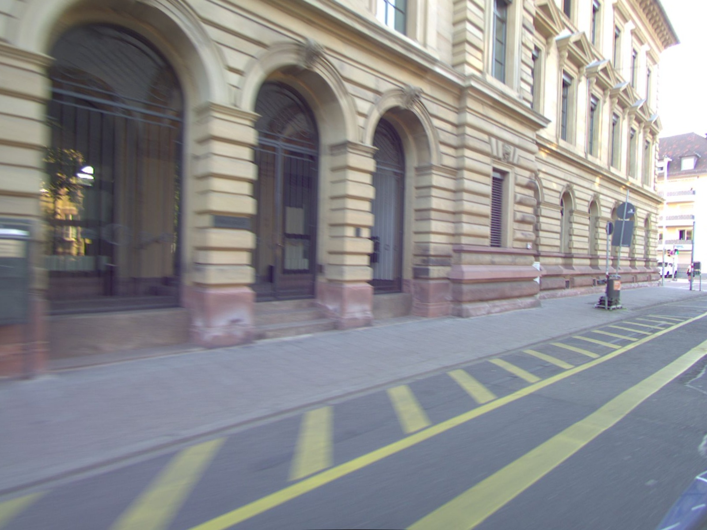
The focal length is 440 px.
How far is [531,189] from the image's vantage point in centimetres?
1361

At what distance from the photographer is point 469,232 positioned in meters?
11.2

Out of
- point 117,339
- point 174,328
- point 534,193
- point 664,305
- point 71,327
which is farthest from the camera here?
point 664,305

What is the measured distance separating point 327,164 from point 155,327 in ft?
14.5

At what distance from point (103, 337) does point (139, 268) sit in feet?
11.4

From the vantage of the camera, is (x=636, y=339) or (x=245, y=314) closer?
(x=245, y=314)

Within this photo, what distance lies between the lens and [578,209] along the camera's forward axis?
18.9m

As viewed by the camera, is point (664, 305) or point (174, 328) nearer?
point (174, 328)

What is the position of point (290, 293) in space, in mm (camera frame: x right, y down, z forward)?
(-1390, 607, 9715)

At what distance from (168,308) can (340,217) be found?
139 inches

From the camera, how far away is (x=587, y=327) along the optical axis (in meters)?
10.7

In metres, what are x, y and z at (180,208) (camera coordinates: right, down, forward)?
(-2.79, -0.88, 7.10)

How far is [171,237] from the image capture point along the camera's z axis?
7028 millimetres

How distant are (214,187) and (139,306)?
208 centimetres

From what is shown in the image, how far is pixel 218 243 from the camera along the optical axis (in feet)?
22.0

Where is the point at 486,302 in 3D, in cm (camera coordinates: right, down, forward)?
(351, 96, 1154)

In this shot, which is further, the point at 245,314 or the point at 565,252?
the point at 565,252

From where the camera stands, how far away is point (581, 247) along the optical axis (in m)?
19.3

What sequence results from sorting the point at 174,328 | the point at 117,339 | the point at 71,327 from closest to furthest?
the point at 71,327
the point at 117,339
the point at 174,328

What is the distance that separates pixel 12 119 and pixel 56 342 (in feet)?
8.63

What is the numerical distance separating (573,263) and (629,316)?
6076 millimetres

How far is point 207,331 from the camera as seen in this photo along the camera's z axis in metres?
6.60

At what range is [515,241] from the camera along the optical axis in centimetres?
1300
